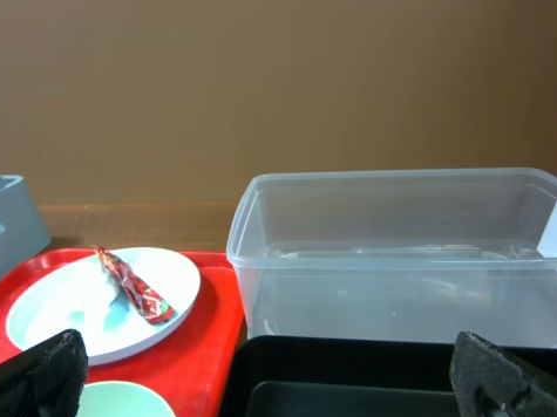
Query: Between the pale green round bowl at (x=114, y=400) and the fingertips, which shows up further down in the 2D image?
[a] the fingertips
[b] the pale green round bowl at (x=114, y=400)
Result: [b]
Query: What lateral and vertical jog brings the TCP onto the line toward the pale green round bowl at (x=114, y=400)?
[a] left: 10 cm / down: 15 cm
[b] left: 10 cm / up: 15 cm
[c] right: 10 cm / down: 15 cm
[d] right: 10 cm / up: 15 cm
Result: [a]
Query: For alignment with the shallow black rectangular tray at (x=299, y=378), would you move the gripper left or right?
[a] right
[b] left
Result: [a]
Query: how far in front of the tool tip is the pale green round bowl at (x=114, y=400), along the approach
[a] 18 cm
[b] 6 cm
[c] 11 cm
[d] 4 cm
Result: [c]
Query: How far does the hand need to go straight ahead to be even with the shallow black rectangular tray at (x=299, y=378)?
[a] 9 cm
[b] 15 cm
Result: [b]
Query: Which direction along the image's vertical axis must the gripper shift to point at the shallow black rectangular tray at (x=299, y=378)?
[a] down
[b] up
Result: [a]
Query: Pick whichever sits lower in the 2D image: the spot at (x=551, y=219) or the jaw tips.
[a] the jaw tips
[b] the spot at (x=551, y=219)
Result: [a]
